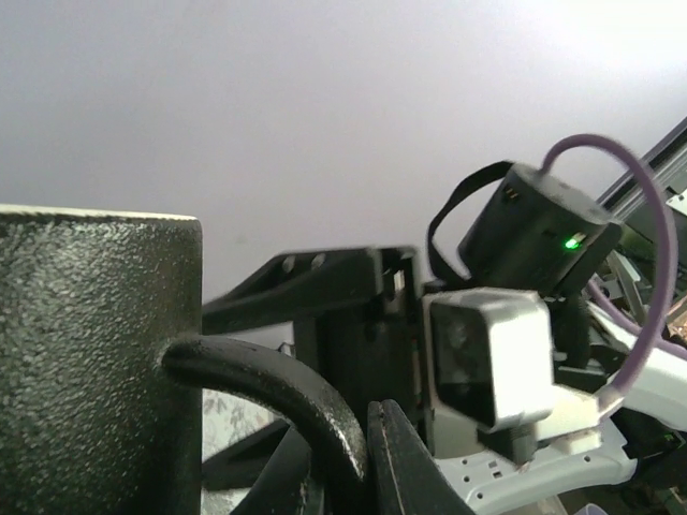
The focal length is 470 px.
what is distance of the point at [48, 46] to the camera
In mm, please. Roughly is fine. 424 mm
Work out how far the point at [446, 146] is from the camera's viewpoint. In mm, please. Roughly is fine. 591 mm
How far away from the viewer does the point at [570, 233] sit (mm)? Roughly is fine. 230 mm
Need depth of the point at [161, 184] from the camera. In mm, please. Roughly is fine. 533 mm
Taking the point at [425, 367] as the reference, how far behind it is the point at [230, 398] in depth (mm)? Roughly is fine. 395 mm
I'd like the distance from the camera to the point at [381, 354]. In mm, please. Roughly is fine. 200 mm
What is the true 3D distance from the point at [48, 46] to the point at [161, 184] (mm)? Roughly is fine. 168 mm
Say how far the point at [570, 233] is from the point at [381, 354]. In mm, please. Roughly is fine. 114 mm
